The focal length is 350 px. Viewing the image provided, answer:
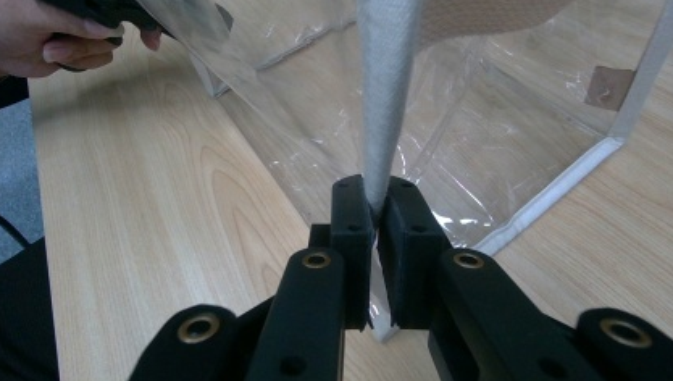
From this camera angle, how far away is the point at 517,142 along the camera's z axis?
243 mm

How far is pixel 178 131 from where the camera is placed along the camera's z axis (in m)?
0.291

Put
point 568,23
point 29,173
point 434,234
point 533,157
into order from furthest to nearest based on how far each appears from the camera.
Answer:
point 29,173 > point 568,23 > point 533,157 > point 434,234

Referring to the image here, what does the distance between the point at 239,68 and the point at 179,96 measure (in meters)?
0.059

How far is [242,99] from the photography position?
0.998 feet

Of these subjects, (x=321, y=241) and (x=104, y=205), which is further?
(x=104, y=205)

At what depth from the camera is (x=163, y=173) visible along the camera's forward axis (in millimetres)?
268

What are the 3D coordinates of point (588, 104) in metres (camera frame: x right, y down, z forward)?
(0.184, -0.063, 0.254)

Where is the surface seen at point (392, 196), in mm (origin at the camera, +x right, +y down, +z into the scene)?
(15, 2, 95)

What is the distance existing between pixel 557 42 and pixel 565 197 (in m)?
0.157

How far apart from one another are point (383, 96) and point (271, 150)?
19.7 centimetres

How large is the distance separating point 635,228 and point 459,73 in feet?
0.536

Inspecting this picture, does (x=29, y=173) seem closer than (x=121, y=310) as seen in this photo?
No

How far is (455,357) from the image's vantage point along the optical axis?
0.220ft

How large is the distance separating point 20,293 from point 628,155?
455 millimetres

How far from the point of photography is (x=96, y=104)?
0.326m

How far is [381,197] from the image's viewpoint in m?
0.096

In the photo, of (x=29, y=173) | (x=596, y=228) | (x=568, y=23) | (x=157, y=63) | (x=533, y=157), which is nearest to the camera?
(x=596, y=228)

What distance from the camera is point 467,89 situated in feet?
0.909

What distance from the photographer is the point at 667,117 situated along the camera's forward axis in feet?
0.785

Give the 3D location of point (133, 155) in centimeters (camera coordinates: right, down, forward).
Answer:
(-16.5, -2.8, 28.3)

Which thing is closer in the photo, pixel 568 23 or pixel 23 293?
pixel 23 293

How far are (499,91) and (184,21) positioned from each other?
0.775 ft
